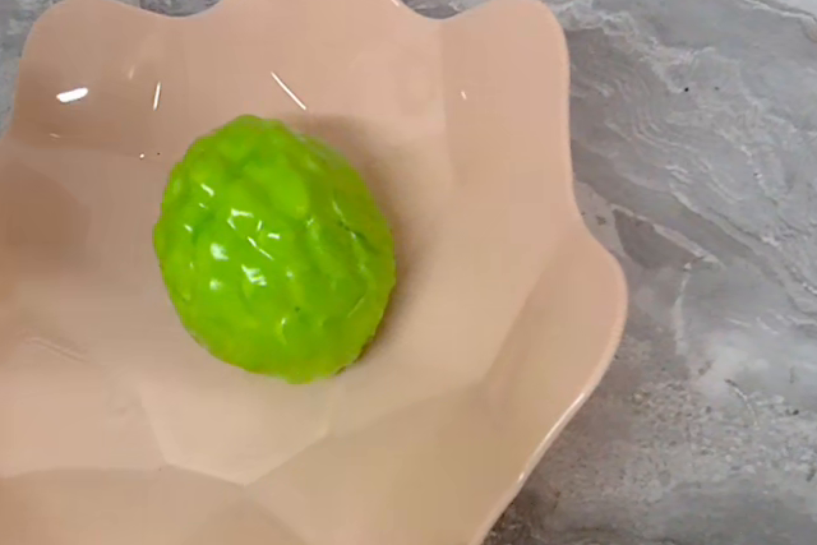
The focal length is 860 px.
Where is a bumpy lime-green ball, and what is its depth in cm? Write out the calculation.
Location: (272, 229)
Opposite edges: (163, 197), (385, 308)
Size in pixels = sqrt((385 - 163)^2 + (308 - 197)^2) = 248 px
Actual size: about 7.3 cm
Distance from the camera = focal length * actual size / size in pixels = 860 * 7.3 / 248 = 25.3 cm
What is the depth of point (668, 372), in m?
0.264
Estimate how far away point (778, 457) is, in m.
0.244
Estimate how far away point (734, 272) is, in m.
0.271
